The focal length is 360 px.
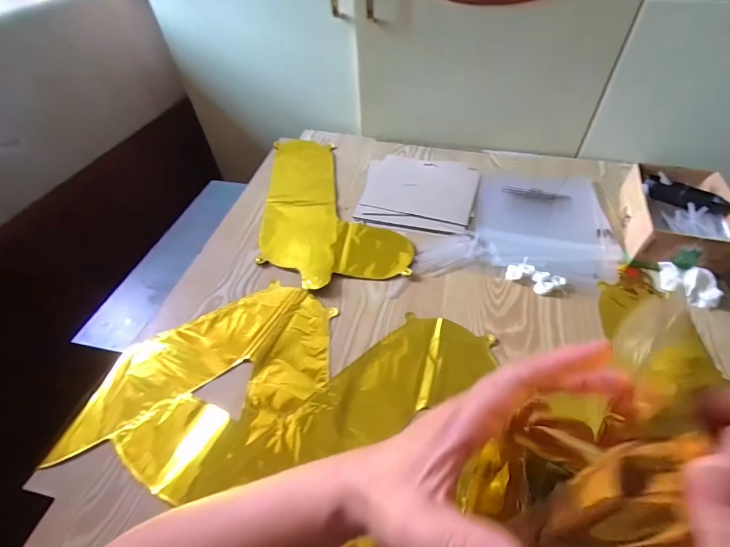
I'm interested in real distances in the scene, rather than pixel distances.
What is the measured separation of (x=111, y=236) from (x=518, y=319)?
0.909 m

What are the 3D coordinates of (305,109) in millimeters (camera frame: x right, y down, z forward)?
(-197, -549, 1241)

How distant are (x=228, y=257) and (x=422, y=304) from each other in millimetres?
320

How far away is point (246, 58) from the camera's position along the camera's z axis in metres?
1.066

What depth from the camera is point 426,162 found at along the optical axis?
74.6cm

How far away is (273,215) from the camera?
0.652 metres

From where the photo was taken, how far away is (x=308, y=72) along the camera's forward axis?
1.170 meters

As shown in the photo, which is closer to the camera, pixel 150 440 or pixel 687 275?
pixel 150 440

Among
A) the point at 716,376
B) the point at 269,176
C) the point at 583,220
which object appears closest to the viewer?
the point at 716,376

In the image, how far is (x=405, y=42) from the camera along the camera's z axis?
0.702m

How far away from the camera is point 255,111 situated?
1.166 m

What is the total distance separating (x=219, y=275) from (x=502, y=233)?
0.466 meters

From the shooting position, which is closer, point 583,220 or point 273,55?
point 583,220

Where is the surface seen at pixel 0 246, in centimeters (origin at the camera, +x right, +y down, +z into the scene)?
(-69.9, -5.1, 72.1)

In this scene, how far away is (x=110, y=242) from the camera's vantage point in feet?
2.860

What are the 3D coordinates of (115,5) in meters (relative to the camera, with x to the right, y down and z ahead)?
(-0.688, -0.741, 1.048)

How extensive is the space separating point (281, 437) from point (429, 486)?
0.282m

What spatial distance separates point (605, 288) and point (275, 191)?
578 mm

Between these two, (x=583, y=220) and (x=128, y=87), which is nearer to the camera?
(x=583, y=220)

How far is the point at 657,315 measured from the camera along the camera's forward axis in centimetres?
47.0

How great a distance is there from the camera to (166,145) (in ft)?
3.247

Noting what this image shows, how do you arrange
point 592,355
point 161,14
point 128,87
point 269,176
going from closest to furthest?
point 592,355
point 269,176
point 161,14
point 128,87

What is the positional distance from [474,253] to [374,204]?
206 millimetres
